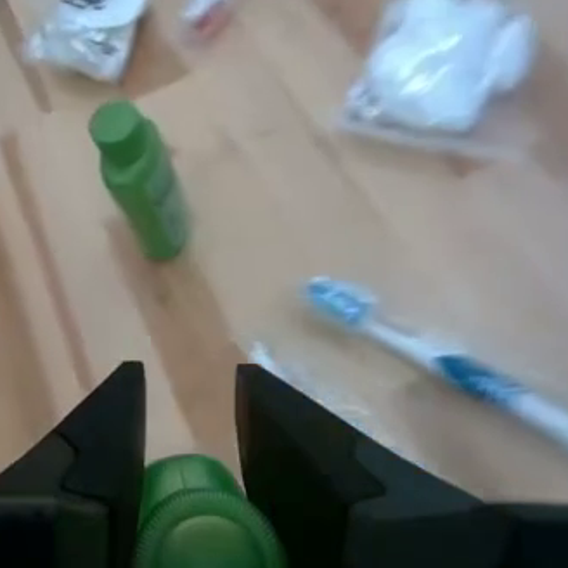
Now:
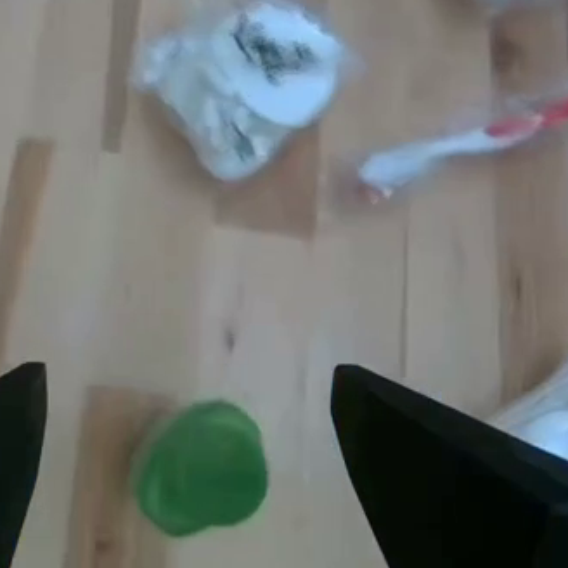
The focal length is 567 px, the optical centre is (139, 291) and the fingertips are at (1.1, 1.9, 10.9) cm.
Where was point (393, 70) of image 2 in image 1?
out of view
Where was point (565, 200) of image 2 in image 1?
out of view
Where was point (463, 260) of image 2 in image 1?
[290, 17]
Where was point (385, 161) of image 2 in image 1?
out of view
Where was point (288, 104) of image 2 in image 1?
[119, 12]
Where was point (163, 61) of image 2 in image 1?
[41, 42]
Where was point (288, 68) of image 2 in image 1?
out of view
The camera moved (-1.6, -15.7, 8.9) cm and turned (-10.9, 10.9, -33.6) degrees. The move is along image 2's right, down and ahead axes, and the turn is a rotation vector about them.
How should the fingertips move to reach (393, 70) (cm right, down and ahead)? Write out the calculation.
Match in image 1: out of view, so can't triangulate
Estimated depth ≈ 27.2 cm
Right of the camera ≈ 12.3 cm
Down from the camera ≈ -10.7 cm
From the fingertips = (right, down, depth) - fingertips = (12.3, -10.7, 27.2) - (1.1, 1.9, 10.9) = (11.2, -12.6, 16.3) cm
Is that point where the fingertips would close? no
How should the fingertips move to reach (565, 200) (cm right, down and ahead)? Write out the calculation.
Match in image 1: out of view, so can't triangulate
Estimated depth ≈ 26.7 cm
Right of the camera ≈ 20.3 cm
Down from the camera ≈ -4.4 cm
From the fingertips = (right, down, depth) - fingertips = (20.3, -4.4, 26.7) - (1.1, 1.9, 10.9) = (19.2, -6.3, 15.8) cm
Is that point where the fingertips would close? no
